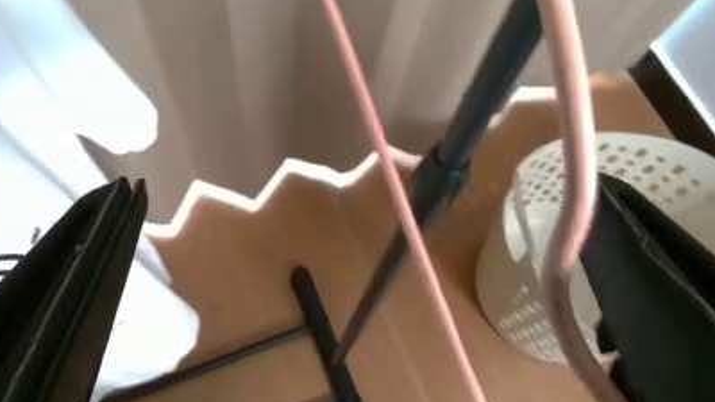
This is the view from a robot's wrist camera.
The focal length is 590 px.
Taking depth into account, what's the distance between pixel <210, 261> and pixel <292, 361>? Report lengths in centimeters. A rough figure will do. Write numbers in words.
Answer:
Twenty-six centimetres
Is pixel <210, 261> nearer the camera than pixel <34, 4> is?
Answer:
No
Tell me how far it is between pixel <134, 134> and pixel <34, 4>. Report lengths in centimeters. A rough figure will do. Write numbers in words.
Answer:
Fifteen centimetres
What's the 3D distance pixel <324, 263> to pixel <342, 381>? Report lengths in centimeters. A rough figure will do. Write numbers in words.
Answer:
Twenty-four centimetres
Say which is nearer to the lens: pixel <134, 134> or pixel <342, 381>.
Answer:
Pixel <134, 134>
At what distance from the camera does pixel <324, 263> appear? Report lengths in centimeters. A rough figure will do. Write numbers in words.
Answer:
One hundred nineteen centimetres
Depth of pixel <354, 229> from the viewer? Report lengths in centimeters. A rough figure will do. Write numbers in words.
Answer:
One hundred twenty-three centimetres
Along the viewing direction, how far away is pixel <292, 361>? Report lengths in centimeters. A rough figure will do. Write numbers in words.
Answer:
One hundred nine centimetres
